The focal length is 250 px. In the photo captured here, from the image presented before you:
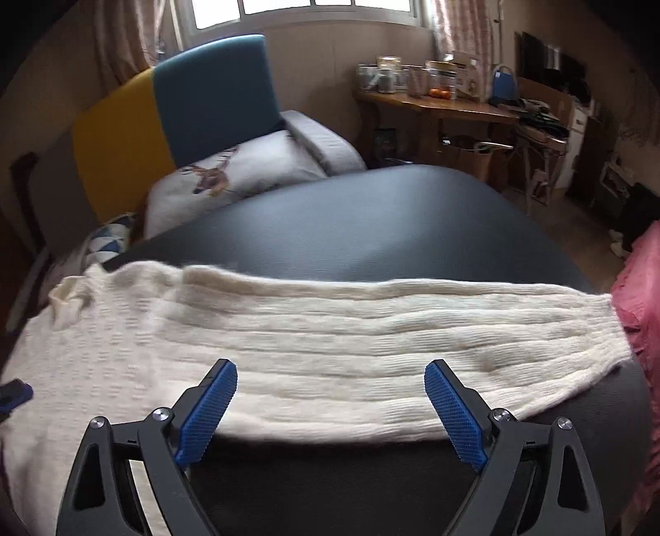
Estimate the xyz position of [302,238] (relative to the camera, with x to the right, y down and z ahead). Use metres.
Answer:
(-0.029, -0.057, 0.278)

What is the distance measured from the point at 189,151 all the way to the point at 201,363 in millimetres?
780

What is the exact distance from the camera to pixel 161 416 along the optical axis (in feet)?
0.21

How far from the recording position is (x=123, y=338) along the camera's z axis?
0.21 m

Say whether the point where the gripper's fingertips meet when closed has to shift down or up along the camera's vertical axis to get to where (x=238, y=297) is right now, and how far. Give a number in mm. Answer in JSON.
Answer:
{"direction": "up", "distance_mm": 29}

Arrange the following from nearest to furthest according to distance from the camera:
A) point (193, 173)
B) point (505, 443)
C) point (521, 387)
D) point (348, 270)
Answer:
point (505, 443), point (521, 387), point (348, 270), point (193, 173)

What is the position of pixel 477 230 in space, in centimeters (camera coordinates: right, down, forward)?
(17.8, -7.1, 26.2)

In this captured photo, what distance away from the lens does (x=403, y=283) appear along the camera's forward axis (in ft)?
0.72

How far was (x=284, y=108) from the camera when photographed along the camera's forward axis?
0.90 metres

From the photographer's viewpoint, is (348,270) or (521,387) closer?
(521,387)

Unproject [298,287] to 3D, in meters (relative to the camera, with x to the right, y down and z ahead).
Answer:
(-0.028, -0.002, 0.228)

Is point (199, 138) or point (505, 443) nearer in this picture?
point (505, 443)

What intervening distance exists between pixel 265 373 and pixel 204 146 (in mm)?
804

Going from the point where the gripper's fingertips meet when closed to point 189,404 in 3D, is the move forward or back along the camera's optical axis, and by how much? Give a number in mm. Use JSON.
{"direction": "back", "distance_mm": 54}

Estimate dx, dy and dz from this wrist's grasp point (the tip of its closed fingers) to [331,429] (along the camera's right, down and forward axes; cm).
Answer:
(0.0, 5.5, 2.1)

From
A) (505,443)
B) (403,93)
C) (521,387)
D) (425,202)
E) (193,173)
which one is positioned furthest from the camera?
(403,93)

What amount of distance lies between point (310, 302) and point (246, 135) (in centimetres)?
74.5

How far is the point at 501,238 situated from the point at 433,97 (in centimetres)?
89.2

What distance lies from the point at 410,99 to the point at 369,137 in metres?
0.37

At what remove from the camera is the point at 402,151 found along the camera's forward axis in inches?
42.44

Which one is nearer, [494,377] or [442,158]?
[494,377]

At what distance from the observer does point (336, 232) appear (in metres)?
0.28

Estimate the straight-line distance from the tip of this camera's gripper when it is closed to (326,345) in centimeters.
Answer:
6.5

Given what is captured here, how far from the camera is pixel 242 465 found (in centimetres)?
13.9

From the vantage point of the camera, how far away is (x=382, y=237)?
0.877 ft

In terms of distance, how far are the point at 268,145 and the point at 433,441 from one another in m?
0.75

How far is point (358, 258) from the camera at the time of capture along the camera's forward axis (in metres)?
0.25
